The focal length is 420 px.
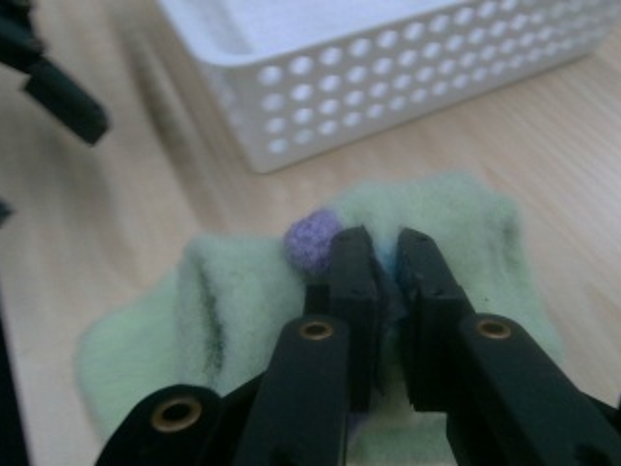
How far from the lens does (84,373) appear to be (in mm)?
176

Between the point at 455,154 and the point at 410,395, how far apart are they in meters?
0.20

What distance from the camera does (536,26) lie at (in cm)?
23.8

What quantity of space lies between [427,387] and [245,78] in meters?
0.15

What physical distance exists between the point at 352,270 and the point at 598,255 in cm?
19.4

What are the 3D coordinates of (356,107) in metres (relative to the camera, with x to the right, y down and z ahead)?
(0.025, -0.067, 0.226)

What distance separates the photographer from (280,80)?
0.19 meters

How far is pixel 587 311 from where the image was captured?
0.20 metres

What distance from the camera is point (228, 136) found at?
10.26 inches

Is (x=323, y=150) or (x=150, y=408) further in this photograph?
(x=323, y=150)

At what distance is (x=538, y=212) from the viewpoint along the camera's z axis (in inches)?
8.95

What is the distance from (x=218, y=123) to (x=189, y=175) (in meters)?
0.04

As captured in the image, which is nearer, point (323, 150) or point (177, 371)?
point (177, 371)

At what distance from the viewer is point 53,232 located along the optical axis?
0.754 feet

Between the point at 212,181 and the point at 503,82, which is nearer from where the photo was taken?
the point at 212,181

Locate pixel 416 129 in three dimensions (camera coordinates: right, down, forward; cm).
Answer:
(6.7, -6.5, 26.0)

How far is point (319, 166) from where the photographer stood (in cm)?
24.8

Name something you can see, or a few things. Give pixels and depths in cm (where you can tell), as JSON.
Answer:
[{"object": "fuzzy pale green cloth", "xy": [472, 228]}, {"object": "white perforated basket", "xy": [394, 88], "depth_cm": 22.7}]
